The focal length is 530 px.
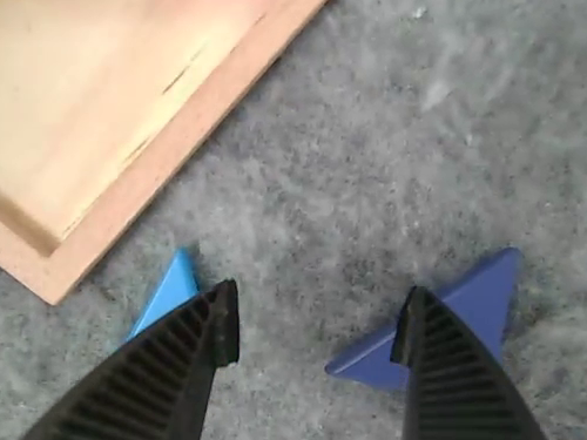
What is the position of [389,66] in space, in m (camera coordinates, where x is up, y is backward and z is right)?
(0.044, -0.153, 0.028)

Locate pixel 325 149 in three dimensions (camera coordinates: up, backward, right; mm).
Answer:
(21, -154, 9)

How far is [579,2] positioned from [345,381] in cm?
13.2

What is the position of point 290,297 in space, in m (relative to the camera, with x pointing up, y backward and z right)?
(-0.023, -0.158, -0.001)

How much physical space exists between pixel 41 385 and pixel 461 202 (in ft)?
0.445

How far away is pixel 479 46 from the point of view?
155 mm

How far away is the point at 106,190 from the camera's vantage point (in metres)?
0.148

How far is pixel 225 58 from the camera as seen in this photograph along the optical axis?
14.7 centimetres

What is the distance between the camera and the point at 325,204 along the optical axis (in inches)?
6.14

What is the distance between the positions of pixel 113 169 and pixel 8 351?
0.200 ft

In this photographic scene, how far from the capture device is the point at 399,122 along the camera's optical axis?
0.511 ft

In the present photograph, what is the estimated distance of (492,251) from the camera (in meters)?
0.165

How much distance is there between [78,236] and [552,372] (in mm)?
150

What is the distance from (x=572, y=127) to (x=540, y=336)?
6.5cm

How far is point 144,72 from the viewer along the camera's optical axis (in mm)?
145

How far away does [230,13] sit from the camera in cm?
14.6

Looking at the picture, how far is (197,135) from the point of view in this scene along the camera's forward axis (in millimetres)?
147

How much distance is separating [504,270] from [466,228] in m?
0.016
